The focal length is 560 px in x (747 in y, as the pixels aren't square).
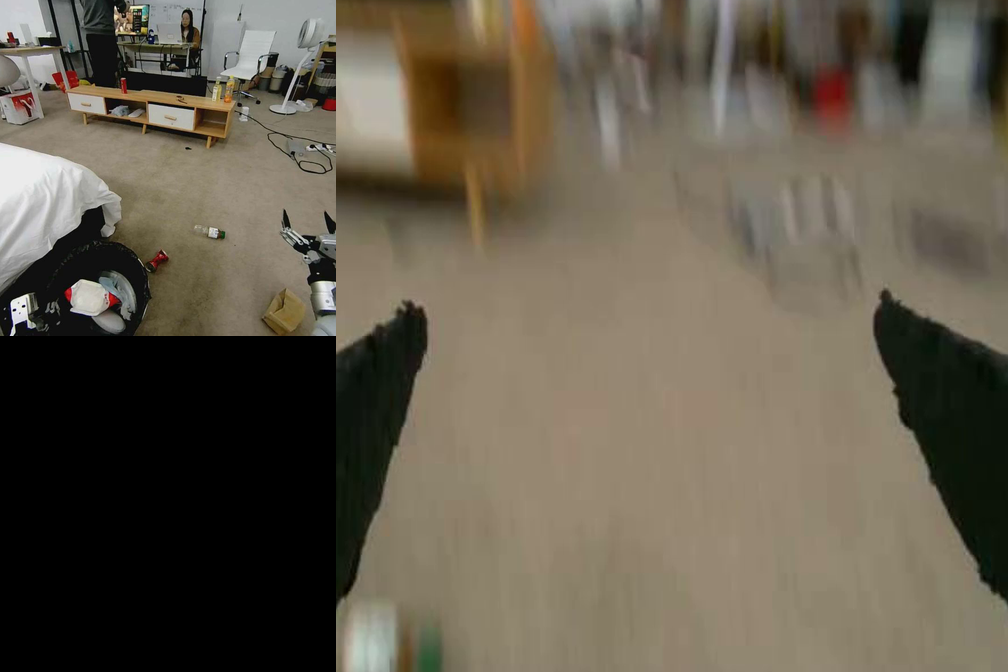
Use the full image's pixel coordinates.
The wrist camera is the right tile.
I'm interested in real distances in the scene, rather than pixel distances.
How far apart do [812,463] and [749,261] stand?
0.605 metres

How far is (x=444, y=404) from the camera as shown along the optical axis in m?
0.838

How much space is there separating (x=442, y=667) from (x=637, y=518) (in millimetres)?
268

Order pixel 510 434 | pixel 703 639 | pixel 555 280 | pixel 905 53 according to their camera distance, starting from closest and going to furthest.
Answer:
pixel 703 639 → pixel 510 434 → pixel 555 280 → pixel 905 53

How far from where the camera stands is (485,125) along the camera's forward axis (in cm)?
147.7

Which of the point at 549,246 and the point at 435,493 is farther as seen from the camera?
the point at 549,246

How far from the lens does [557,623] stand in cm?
58.5

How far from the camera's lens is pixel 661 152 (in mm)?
2068

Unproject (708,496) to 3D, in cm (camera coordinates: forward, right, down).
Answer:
(76.0, 4.9, 16.1)

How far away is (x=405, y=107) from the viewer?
1.252 metres

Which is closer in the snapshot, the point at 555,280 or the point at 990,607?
the point at 990,607

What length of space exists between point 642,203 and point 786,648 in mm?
1167

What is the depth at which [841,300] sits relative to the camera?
1259 millimetres

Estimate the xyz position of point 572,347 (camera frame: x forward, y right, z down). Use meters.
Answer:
(1.001, -0.182, 0.013)

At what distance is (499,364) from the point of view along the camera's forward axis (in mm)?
939

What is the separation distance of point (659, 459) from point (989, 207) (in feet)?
5.108

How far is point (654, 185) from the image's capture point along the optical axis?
1.755m

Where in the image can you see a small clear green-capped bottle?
[387, 652]
